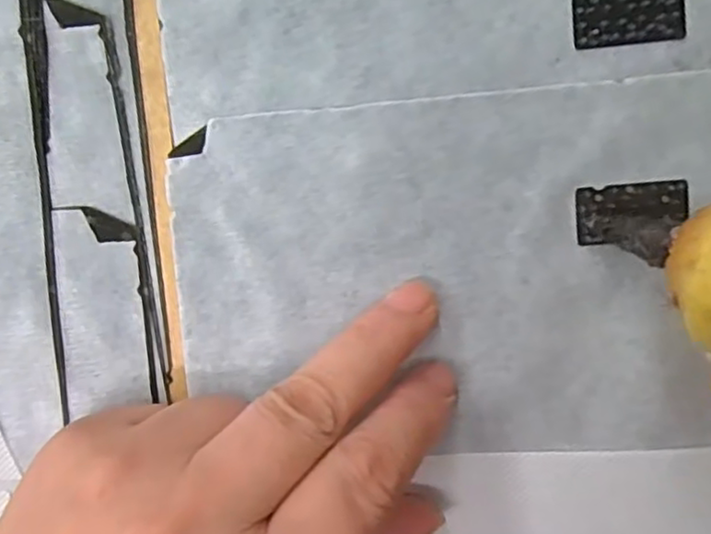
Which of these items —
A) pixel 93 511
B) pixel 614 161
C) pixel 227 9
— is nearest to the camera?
pixel 93 511

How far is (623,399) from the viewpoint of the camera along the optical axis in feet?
0.692

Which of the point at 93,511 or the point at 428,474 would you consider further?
the point at 428,474

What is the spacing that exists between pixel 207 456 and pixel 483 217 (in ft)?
0.332

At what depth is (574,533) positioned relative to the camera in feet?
0.701

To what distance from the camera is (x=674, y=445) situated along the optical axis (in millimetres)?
212

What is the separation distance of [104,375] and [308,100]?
100 mm

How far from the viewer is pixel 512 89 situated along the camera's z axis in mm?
199

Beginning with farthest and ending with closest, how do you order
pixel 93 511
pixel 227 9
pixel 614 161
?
pixel 614 161, pixel 227 9, pixel 93 511

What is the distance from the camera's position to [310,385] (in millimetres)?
172

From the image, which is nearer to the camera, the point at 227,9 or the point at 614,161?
the point at 227,9

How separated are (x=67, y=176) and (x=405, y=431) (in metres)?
0.116

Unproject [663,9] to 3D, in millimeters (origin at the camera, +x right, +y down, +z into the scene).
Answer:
(80, -70, 200)

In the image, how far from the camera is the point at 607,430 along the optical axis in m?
0.212

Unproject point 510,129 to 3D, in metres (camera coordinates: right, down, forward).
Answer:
(0.041, -0.039, 0.199)

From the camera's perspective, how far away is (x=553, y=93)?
0.200 m

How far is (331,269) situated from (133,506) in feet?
0.280

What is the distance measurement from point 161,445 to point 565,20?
6.18 inches

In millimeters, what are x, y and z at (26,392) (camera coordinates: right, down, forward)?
(-97, 37, 185)

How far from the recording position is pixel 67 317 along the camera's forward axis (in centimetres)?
18.6

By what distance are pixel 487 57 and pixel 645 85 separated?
0.042 m

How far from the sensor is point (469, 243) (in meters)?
0.202
